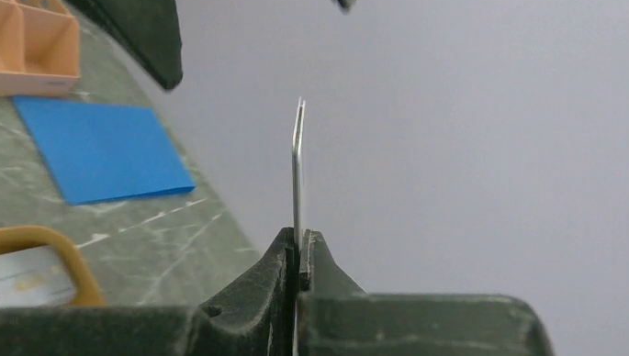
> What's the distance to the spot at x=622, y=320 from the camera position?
Approximately 58.8 cm
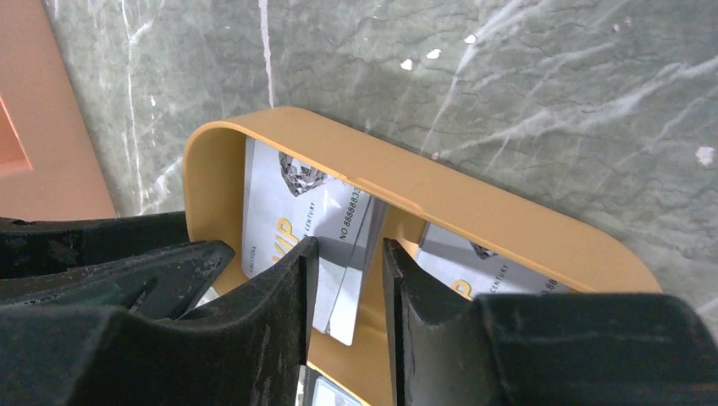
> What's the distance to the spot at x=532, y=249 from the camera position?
Approximately 9.8 cm
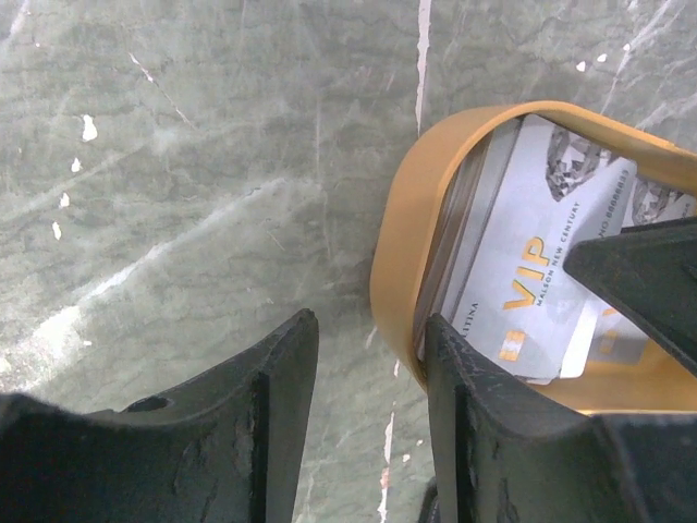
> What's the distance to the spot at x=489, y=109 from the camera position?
Approximately 13.8 cm
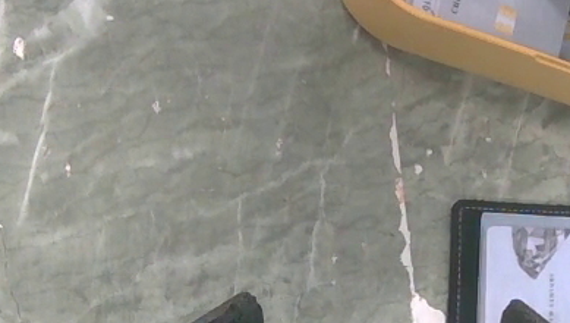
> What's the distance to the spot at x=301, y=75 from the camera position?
Approximately 26.3 cm
